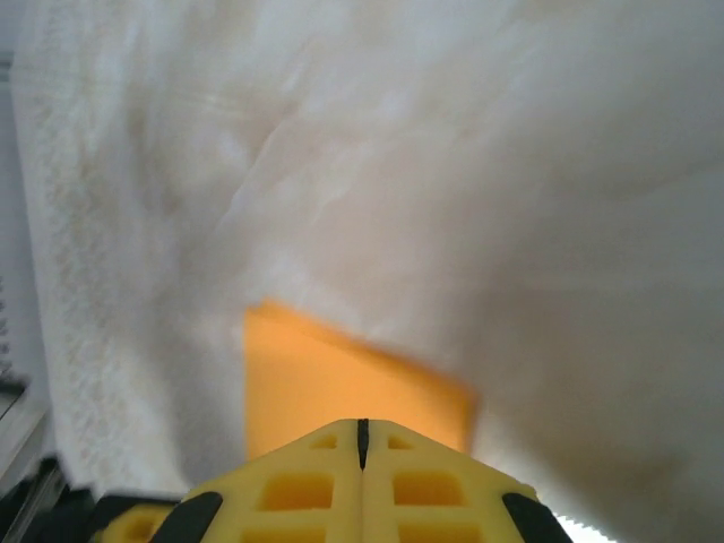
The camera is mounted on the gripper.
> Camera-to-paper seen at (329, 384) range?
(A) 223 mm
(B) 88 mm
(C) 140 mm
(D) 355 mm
(C) 140 mm
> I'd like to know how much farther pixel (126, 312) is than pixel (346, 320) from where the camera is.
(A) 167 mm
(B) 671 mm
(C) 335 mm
(A) 167 mm
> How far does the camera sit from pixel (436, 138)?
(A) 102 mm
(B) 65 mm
(A) 102 mm
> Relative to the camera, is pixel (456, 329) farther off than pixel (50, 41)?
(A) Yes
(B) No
(B) No
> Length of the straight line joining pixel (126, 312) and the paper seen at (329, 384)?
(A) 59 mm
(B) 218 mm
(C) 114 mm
(B) 218 mm
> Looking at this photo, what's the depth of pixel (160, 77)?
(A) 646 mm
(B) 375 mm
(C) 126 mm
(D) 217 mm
(D) 217 mm
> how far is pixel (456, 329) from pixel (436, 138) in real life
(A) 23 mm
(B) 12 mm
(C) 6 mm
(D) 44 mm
(D) 44 mm
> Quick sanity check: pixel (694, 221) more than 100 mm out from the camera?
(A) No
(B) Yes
(A) No
